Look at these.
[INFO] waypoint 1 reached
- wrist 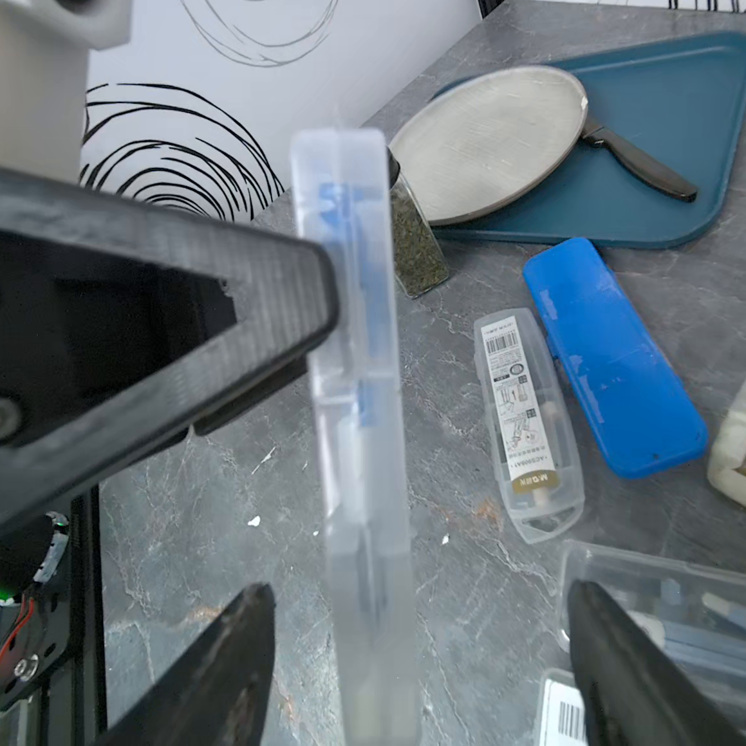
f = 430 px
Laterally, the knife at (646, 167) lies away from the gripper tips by 17 cm to the right.
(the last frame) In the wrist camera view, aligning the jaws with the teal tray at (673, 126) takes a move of 19 cm to the right and 9 cm up.
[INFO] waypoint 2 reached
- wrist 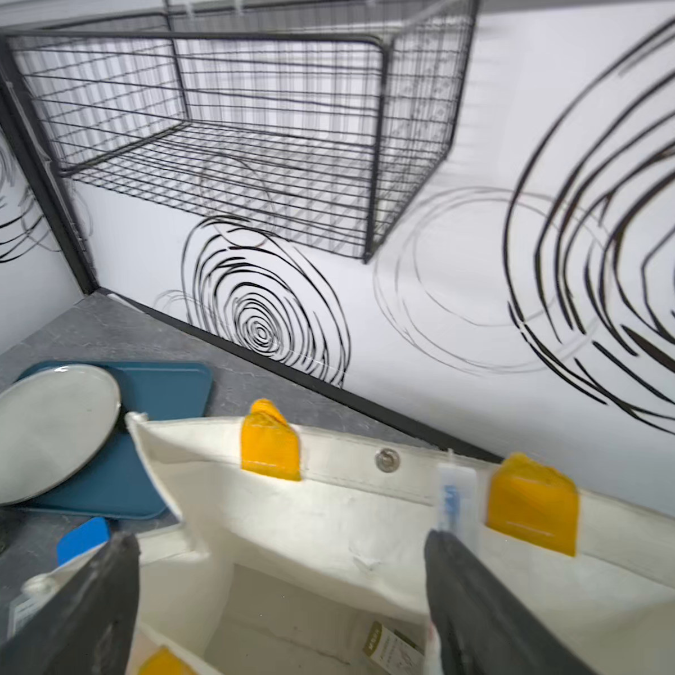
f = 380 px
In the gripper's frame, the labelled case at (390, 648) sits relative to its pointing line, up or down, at 25 cm down.
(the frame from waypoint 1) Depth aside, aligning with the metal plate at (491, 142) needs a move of 6 cm to the right and 8 cm up.
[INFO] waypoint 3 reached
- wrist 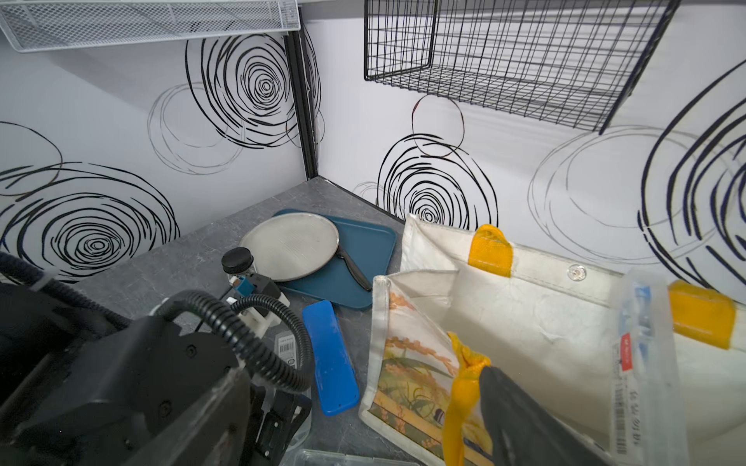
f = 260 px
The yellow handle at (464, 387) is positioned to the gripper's right.
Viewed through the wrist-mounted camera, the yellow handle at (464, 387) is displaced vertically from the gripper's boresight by 7 cm down.
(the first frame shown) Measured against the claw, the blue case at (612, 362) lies right.
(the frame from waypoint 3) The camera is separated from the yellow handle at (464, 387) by 17 cm.
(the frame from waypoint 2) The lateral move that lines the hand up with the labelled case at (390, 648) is 8 cm to the right.
